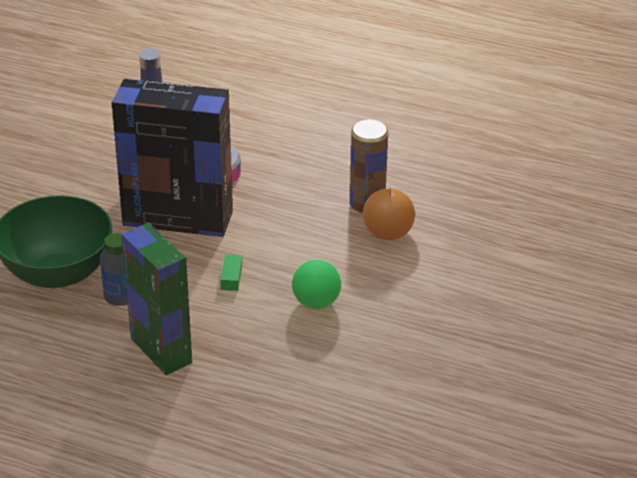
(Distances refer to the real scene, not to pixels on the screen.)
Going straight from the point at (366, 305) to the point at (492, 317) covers 0.17 meters.
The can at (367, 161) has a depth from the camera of 2.15 meters.
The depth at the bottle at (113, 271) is 2.02 meters.
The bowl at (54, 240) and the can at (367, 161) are 0.45 meters apart.
